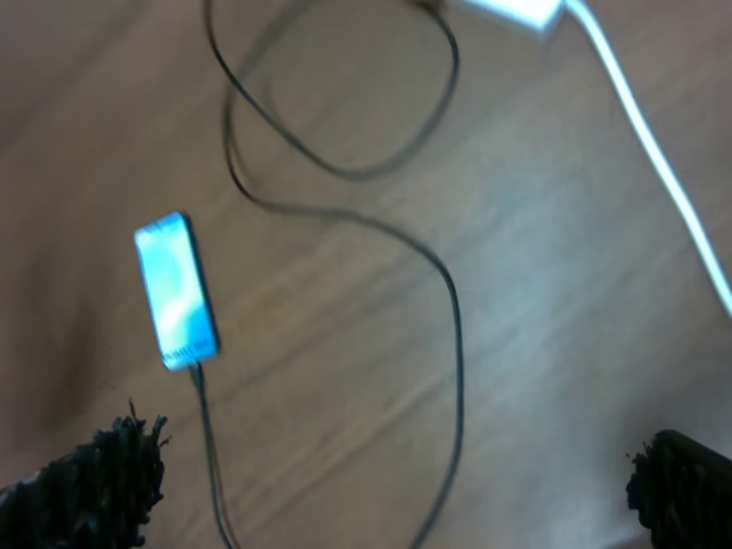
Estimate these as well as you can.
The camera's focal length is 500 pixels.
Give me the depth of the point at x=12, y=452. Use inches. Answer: about 25.9 in
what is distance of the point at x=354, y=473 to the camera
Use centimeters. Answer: about 46.3 cm
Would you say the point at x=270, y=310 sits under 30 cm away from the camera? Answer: no
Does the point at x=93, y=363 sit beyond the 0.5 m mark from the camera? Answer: yes
